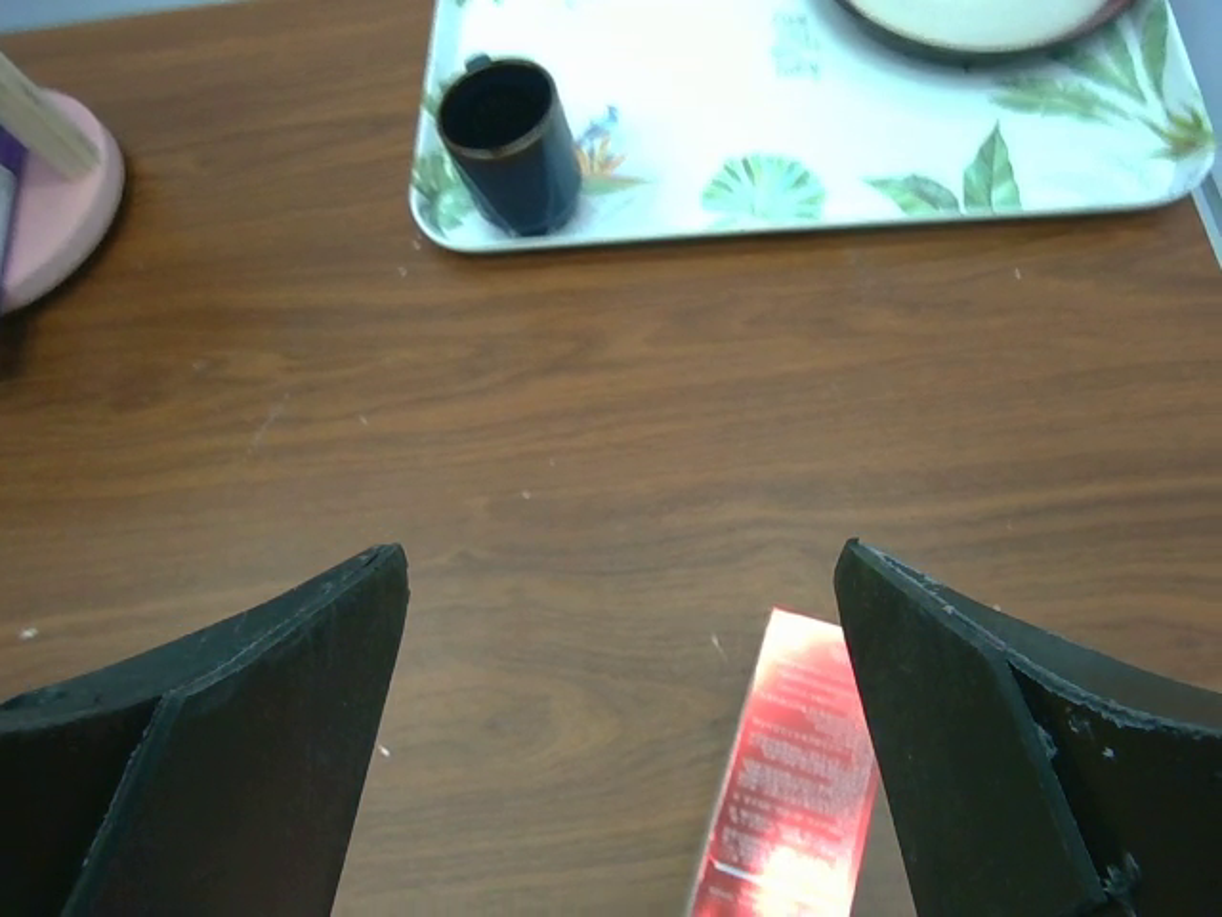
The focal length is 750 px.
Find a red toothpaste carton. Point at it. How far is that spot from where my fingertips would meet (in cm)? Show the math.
Where the fingertips would meet: at (619, 560), depth ≈ 14.9 cm
Red toothpaste carton: at (791, 816), depth ≈ 28.6 cm
Forward = object depth − fingertip depth = 28.6 − 14.9 = 13.7 cm
Right of the fingertips ≈ 6.5 cm
Down from the fingertips ≈ 11.5 cm
Distance = √(forward² + right² + down²) = √(13.7² + 6.5² + 11.5²) = 19.0 cm
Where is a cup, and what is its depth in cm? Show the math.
Position in the image: (503, 125)
Edge pixels: (455, 163), (568, 126)
Size in the image = √((568 − 455)² + (163 − 126)²) = 119 px
Physical size ≈ 6.0 cm
Distance from the camera = focal length × physical size / size in the image = 750 × 6.0 / 119 = 37.8 cm
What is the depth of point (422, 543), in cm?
38.7
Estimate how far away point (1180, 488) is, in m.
0.35
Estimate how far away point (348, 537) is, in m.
0.39
